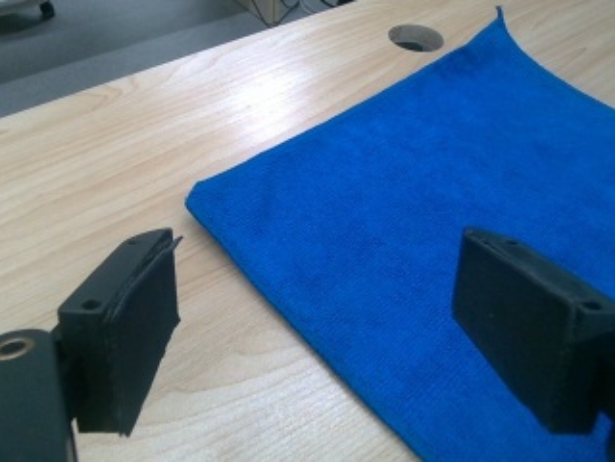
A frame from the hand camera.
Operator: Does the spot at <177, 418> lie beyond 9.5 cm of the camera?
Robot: Yes.
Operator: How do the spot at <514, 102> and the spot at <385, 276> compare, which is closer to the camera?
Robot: The spot at <385, 276>.
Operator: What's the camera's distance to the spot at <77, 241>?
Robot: 21.6 cm.
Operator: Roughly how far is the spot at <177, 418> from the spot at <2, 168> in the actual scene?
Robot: 19.5 cm.
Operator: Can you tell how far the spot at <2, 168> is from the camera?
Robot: 24.3 cm.
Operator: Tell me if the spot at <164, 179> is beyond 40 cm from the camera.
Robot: No.
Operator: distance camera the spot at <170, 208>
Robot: 23.6 cm.
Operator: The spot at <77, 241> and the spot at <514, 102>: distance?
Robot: 31.5 cm.
